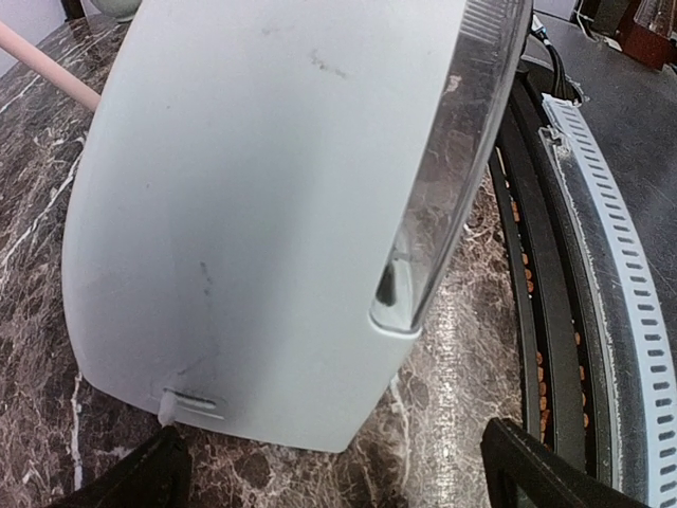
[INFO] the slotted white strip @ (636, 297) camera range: 183 mm
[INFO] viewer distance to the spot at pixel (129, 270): 69 mm
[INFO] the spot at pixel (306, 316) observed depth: 76 mm
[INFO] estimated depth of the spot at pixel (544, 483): 59 mm
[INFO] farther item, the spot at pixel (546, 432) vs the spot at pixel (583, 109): The spot at pixel (583, 109)
